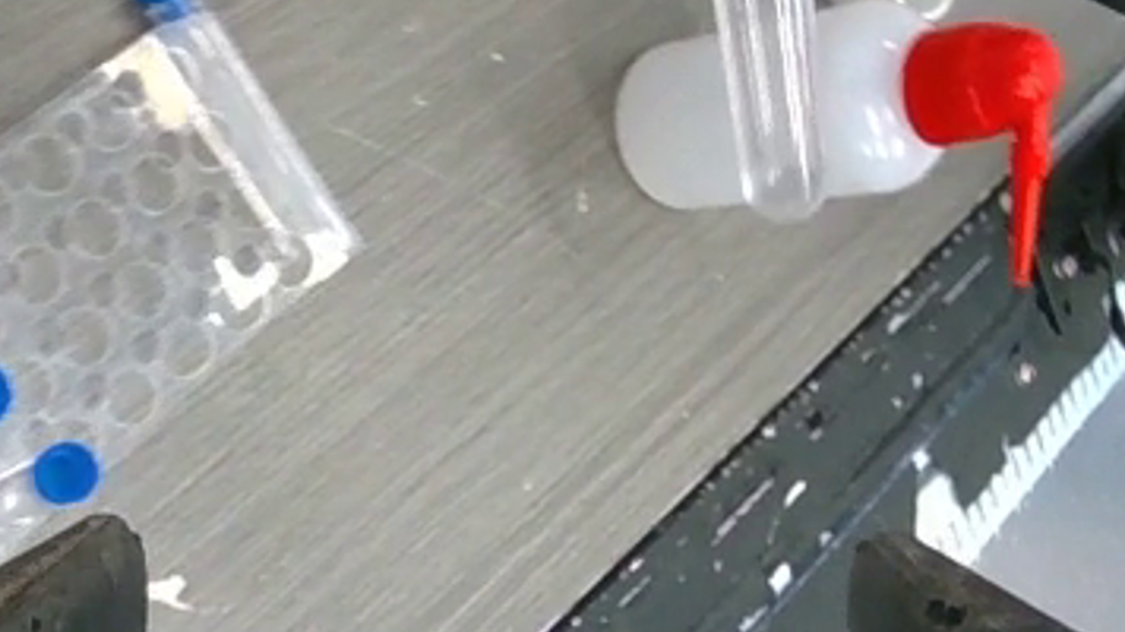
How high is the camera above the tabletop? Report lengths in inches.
14.1

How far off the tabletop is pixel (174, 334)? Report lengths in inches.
0.9

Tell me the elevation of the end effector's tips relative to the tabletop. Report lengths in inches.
9.4

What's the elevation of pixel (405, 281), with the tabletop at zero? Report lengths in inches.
0.0

